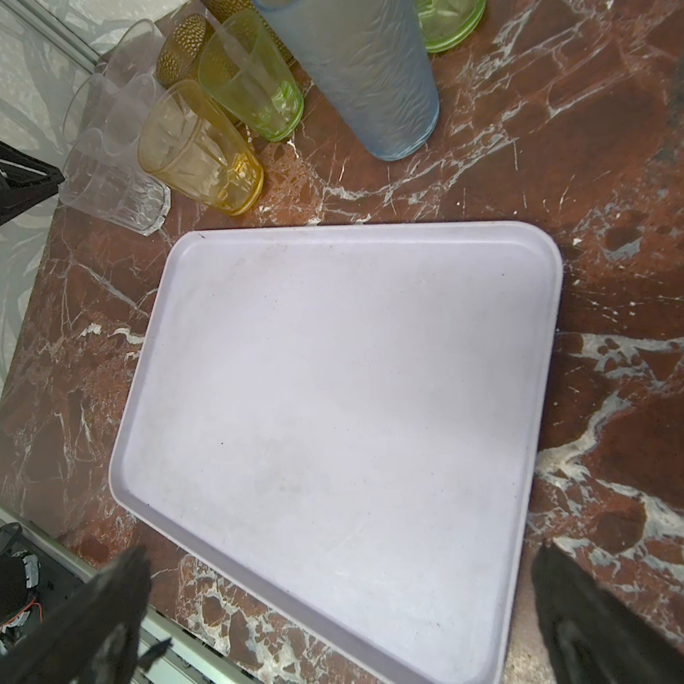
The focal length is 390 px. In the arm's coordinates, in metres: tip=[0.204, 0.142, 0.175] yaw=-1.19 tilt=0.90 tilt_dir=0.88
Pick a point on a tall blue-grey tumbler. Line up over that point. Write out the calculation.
Tall blue-grey tumbler: at (357, 41)
Going straight down, the gripper lands at: (476, 507)
Gap right in the image ~ -0.018 m
Gap up in the image ~ 0.241 m
Image right, in the arm's axes = (cos(yaw), sin(yaw)) = (cos(-1.19), sin(-1.19)) = (0.372, -0.928)
Image up, in the arm's axes = (-sin(yaw), cos(yaw)) = (0.928, 0.372)
Move = gap right * image right + gap up * image up = -0.018 * (0.372, -0.928) + 0.241 * (0.928, 0.372) = (0.217, 0.106) m
Goal = tip + move = (0.204, 0.142) + (0.217, 0.106) = (0.421, 0.248) m
Distance to move = sqrt(0.217**2 + 0.106**2) = 0.242 m
Lined up already (within 0.02 m)? 0.242 >= 0.02, so no
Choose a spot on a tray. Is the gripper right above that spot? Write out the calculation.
Tray: at (326, 443)
Going straight down, the gripper lands at: (476, 507)
Gap right in the image ~ -0.105 m
Gap up in the image ~ 0.039 m
Image right, in the arm's axes = (cos(yaw), sin(yaw)) = (cos(-1.19), sin(-1.19)) = (0.372, -0.928)
Image up, in the arm's axes = (-sin(yaw), cos(yaw)) = (0.928, 0.372)
Move = gap right * image right + gap up * image up = -0.105 * (0.372, -0.928) + 0.039 * (0.928, 0.372) = (-0.003, 0.112) m
Goal = tip + move = (0.204, 0.142) + (-0.003, 0.112) = (0.201, 0.254) m
Distance to move = sqrt((-0.003)**2 + 0.112**2) = 0.112 m
Lined up (within 0.02 m)? 0.112 >= 0.02, so no
